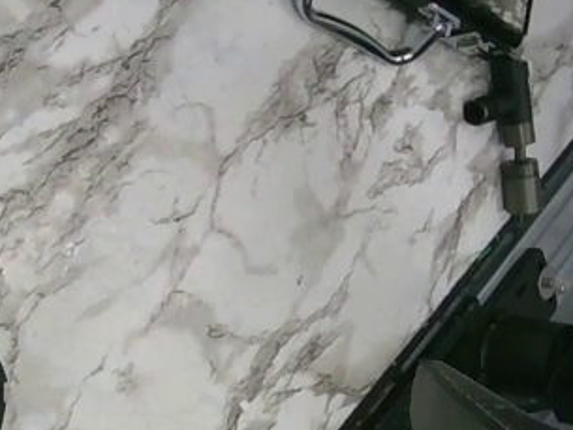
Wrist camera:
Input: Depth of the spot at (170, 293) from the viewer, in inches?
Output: It's about 15.2 in away.
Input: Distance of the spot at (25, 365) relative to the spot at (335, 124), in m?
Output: It's about 0.241 m.
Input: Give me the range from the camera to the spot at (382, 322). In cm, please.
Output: Depth: 51.0 cm.
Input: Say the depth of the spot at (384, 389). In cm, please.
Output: 51.6 cm, roughly.
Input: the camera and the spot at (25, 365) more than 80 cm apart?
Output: no
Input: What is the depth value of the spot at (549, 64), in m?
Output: Its depth is about 0.653 m.
